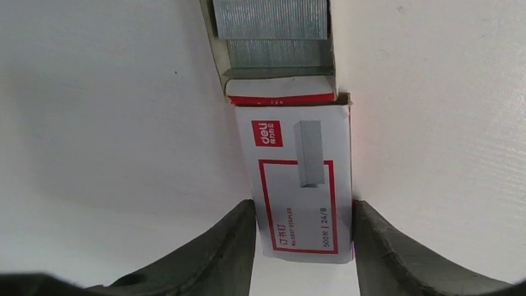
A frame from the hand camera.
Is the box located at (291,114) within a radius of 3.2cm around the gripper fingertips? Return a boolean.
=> False
